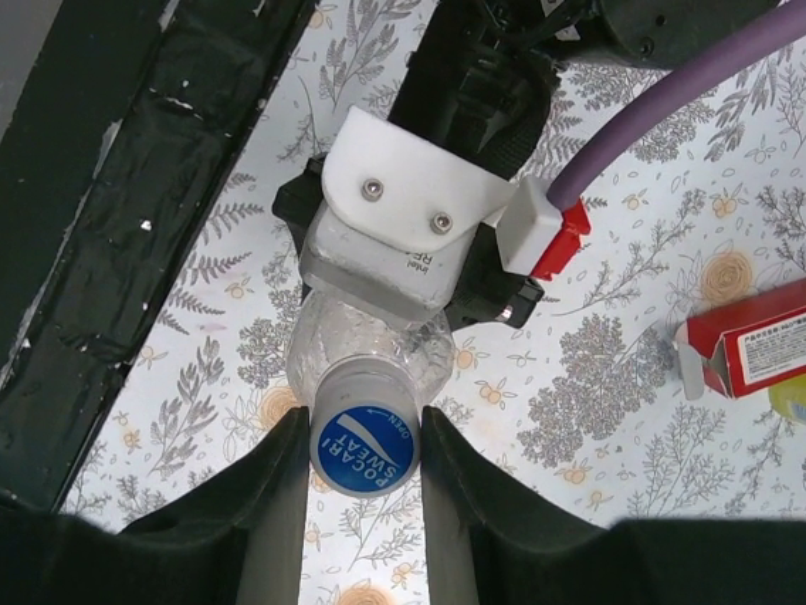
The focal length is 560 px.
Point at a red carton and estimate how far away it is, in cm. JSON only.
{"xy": [745, 347], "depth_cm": 36.8}
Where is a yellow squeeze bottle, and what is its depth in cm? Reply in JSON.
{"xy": [799, 398], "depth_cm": 39.5}
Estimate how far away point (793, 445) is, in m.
0.435
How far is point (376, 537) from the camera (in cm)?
41.9
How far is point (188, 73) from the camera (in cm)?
33.6
